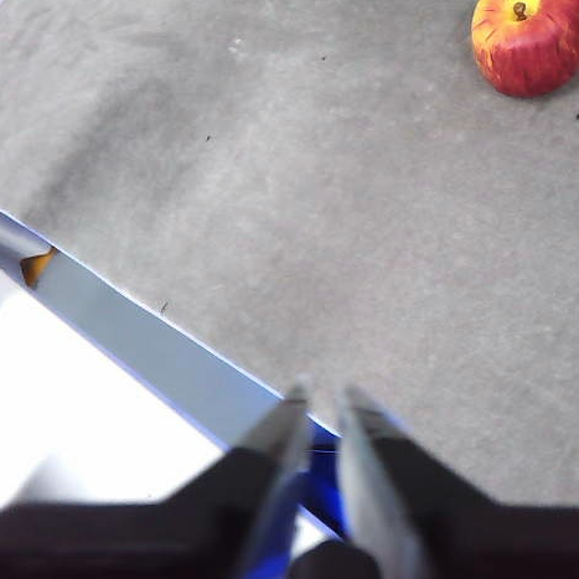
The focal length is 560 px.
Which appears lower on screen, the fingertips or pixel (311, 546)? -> Pixel (311, 546).
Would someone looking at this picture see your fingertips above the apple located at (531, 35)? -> No.
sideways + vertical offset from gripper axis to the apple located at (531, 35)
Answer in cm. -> 12.2cm to the right / 9.1cm up.
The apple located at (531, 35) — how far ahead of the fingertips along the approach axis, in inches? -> 9.7in.
